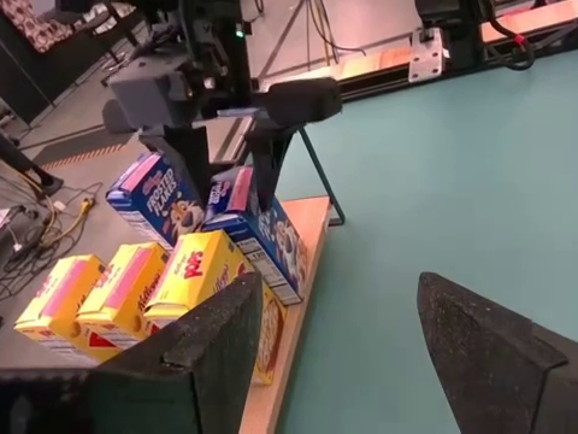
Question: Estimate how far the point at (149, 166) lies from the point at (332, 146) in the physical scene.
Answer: ~0.9 ft

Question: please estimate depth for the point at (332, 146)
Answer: ~2.0 ft

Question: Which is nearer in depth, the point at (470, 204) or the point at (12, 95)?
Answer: the point at (470, 204)

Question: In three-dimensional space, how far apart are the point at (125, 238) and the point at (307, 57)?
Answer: ~6.3 ft

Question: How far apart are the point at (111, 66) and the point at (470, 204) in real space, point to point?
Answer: ~17.8 ft

